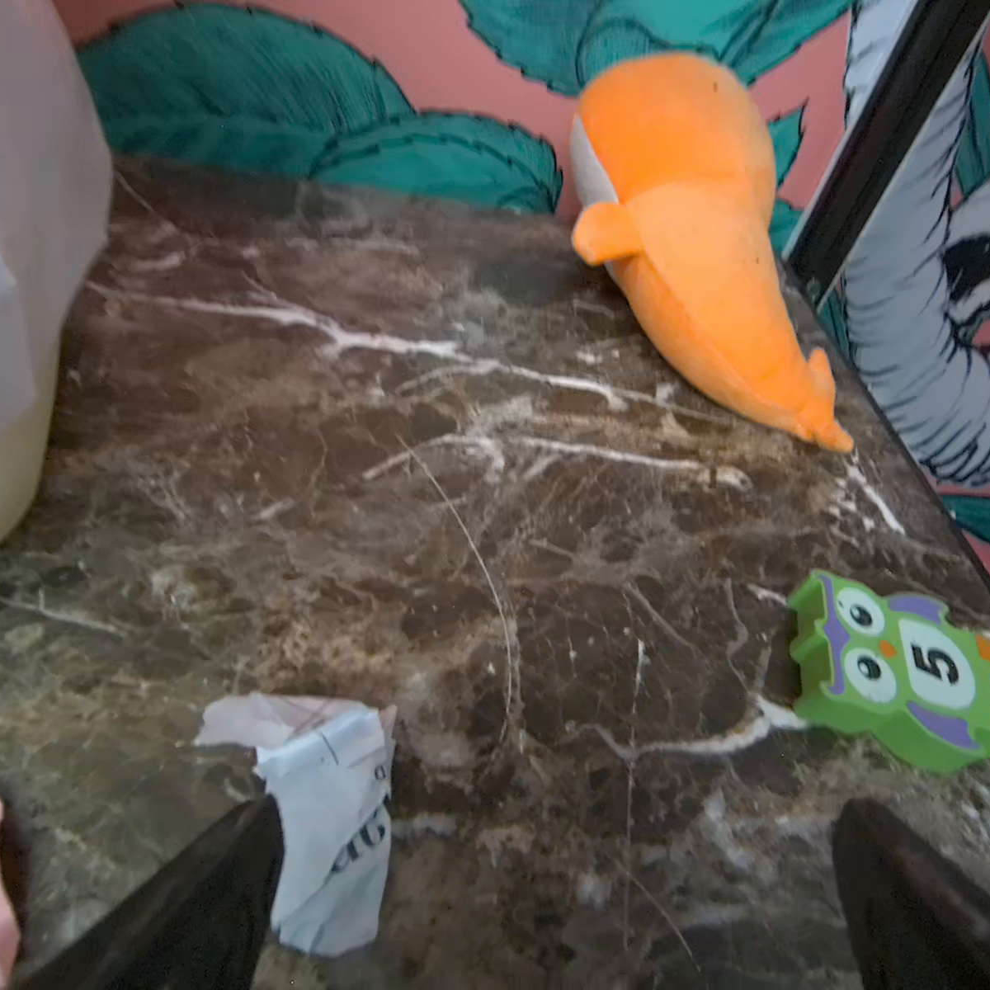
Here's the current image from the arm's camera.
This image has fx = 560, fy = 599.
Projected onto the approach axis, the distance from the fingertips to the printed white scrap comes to 27 millimeters.
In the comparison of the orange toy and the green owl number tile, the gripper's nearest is the green owl number tile.
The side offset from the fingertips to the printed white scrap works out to 52 millimeters left.
